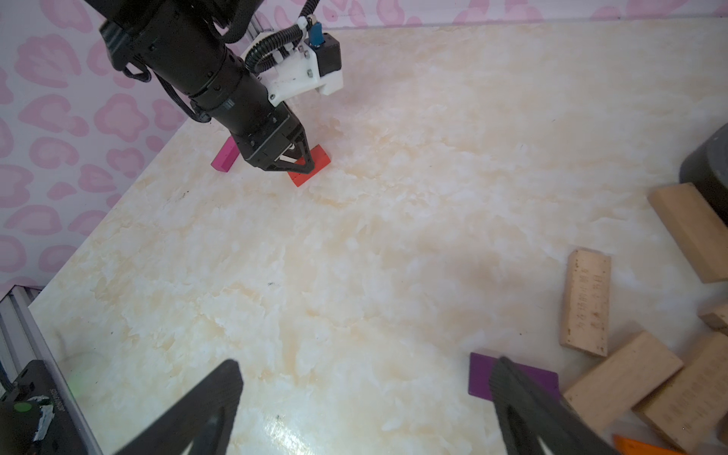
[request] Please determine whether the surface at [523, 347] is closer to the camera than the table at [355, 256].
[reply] yes
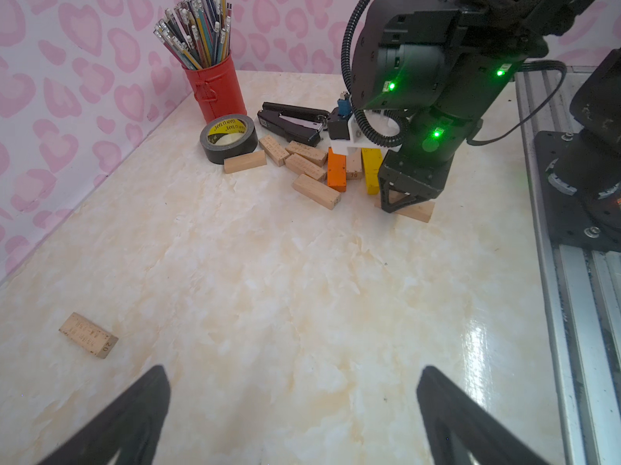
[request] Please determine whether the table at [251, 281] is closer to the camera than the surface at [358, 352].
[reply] no
